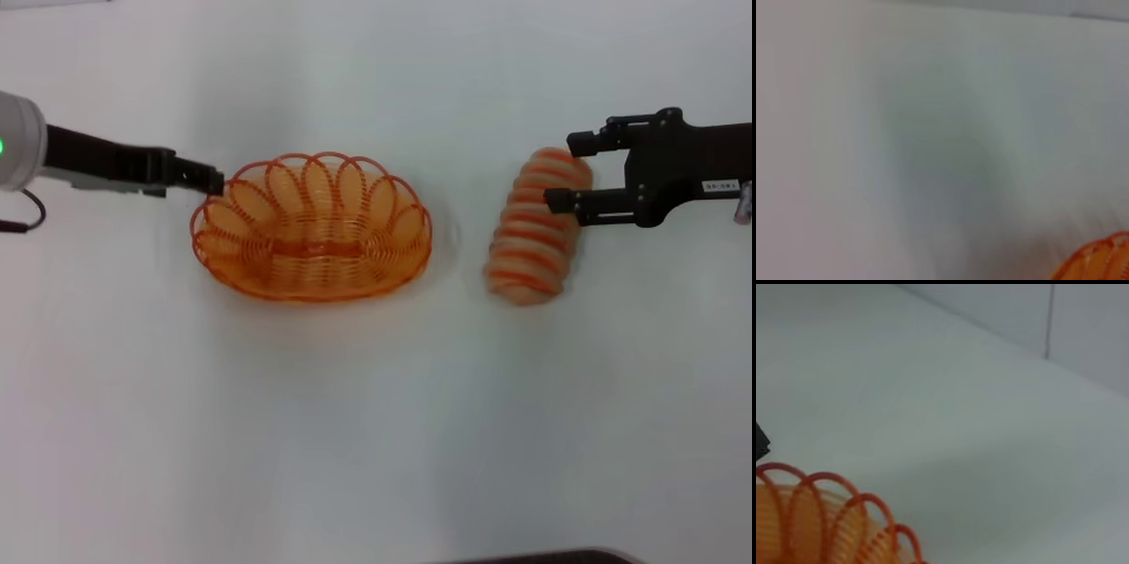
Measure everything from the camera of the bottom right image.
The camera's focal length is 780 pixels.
Between the point at column 878, row 401 and the point at column 974, row 309, the lens is nearest to the point at column 878, row 401.
The depth of the point at column 1109, row 373 is 571 mm.
The estimated depth of the point at column 1055, row 541 from the camera is 415 mm.
When the point at column 1102, row 300 and the point at column 848, row 331 are compared by camera distance, the farther is the point at column 848, row 331.
